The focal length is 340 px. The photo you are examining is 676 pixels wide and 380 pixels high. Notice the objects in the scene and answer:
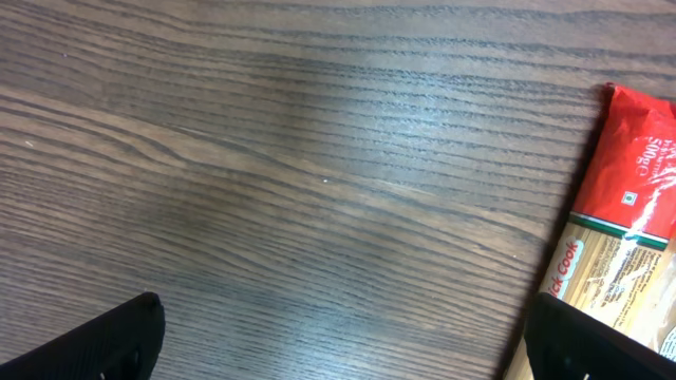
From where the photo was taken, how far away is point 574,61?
175 mm

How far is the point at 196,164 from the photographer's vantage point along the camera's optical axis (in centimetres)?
17.4

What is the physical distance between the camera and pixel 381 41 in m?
0.169

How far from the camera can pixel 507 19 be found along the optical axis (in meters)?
0.170

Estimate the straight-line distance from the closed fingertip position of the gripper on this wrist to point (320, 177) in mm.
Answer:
92

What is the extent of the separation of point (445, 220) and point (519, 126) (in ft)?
0.204

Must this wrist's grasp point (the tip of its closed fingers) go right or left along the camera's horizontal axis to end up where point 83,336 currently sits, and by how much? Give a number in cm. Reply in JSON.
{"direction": "left", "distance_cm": 5.0}

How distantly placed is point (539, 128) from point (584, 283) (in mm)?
82

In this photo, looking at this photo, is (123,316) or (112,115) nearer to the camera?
(123,316)

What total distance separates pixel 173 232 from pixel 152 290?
0.113ft

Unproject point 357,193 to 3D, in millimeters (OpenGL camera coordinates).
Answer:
(9, -1, -179)

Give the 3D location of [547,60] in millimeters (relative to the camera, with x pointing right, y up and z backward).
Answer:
(106, 67, -174)

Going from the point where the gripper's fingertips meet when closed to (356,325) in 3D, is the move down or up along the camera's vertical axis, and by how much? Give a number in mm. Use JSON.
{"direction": "down", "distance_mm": 41}

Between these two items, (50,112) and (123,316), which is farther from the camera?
(50,112)

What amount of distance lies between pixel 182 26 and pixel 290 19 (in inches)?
2.07

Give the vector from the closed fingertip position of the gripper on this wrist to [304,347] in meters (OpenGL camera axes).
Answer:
(-0.019, -0.053, -0.094)

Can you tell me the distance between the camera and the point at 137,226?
0.580ft

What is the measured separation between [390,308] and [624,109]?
157 millimetres

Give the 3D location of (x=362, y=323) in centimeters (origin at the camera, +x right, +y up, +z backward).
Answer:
(1.2, -7.3, -18.9)

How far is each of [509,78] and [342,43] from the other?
0.087 m

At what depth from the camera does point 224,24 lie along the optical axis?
0.541 feet

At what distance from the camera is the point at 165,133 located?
171 millimetres

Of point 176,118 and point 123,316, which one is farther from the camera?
point 176,118

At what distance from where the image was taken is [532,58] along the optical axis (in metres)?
0.173

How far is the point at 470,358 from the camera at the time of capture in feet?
0.638
